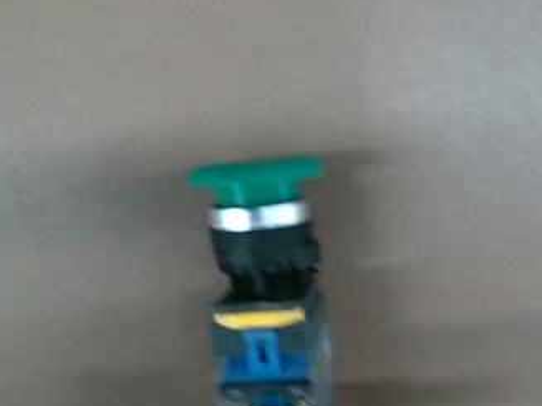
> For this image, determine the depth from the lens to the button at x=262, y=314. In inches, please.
7.2 inches
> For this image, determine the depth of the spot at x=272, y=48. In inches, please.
8.3 inches
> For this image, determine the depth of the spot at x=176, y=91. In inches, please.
8.5 inches
